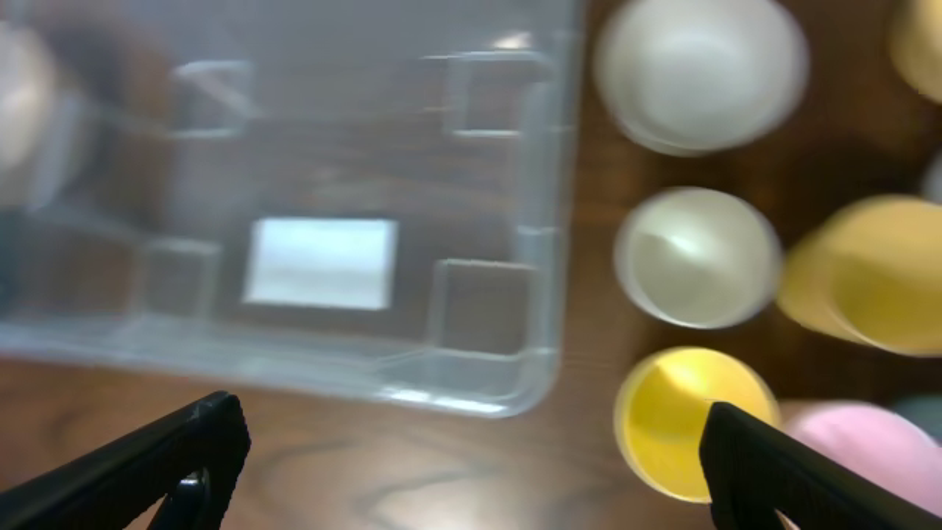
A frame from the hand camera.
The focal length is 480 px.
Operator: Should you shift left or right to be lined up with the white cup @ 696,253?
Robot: Right.
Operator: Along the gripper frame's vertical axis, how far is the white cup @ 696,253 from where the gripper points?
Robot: Down by 5.9 cm.
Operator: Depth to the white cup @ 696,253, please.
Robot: About 32.7 cm.
